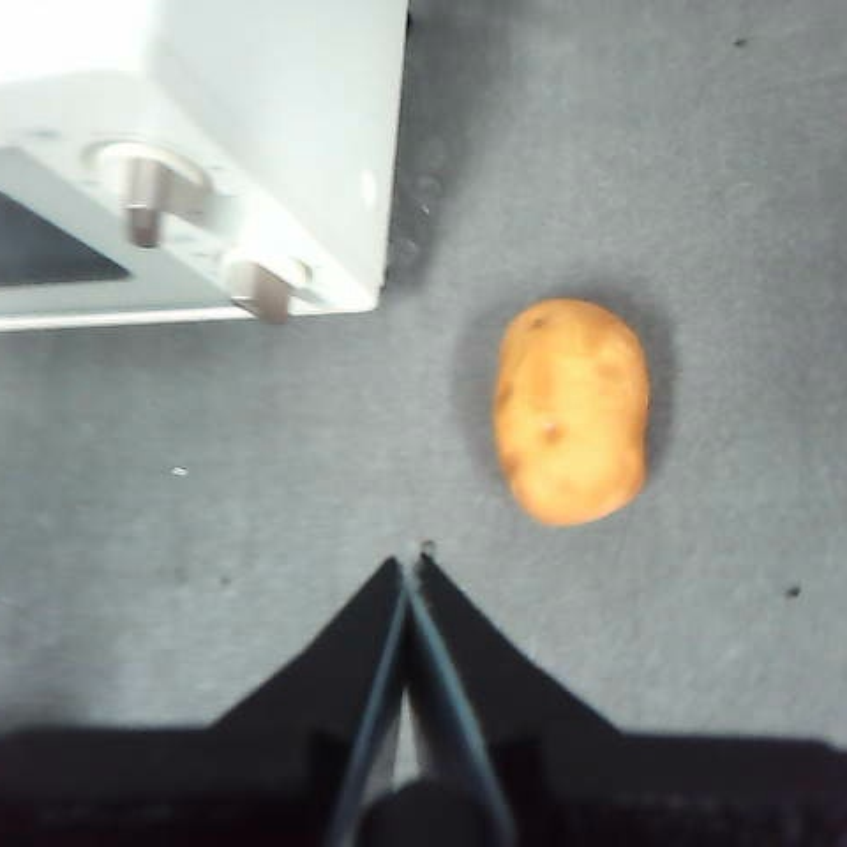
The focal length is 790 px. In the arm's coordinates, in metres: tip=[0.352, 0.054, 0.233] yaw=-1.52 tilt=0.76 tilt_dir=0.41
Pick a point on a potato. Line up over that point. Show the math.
Potato: pixel (570, 389)
Spot straight below the gripper: (572, 647)
Gap right in the image ≈ 0.012 m
Gap up in the image ≈ 0.090 m
Image right, in the arm's axes = (cos(yaw), sin(yaw)) = (cos(-1.52), sin(-1.52)) = (0.051, -0.999)
Image up, in the arm's axes = (-sin(yaw), cos(yaw)) = (0.999, 0.051)
Move = gap right × image right + gap up × image up = 0.012 × (0.051, -0.999) + 0.090 × (0.999, 0.051) = (0.091, -0.007) m
Goal = tip + move = (0.352, 0.054) + (0.091, -0.007) = (0.443, 0.047) m
Length of the move = √(0.091² + (-0.007)²) = 0.091 m
Already lined up (within 0.02 m)? 0.091 ≥ 0.02, so no
